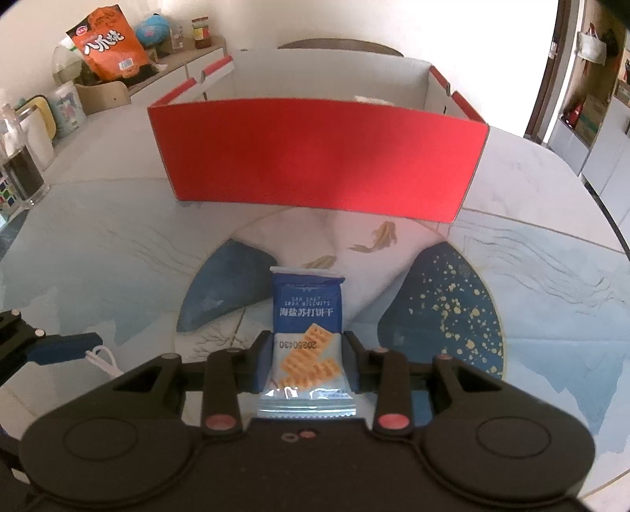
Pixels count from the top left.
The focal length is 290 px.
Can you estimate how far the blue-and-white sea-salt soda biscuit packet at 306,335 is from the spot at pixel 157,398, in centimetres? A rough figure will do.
about 8cm

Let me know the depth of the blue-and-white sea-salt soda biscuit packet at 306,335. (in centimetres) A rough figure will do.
about 14cm

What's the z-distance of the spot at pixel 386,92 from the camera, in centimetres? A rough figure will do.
about 34cm

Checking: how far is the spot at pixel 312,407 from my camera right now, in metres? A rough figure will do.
about 0.12m

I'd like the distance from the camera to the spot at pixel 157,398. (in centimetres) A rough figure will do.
about 6cm

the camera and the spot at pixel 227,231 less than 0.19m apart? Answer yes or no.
no

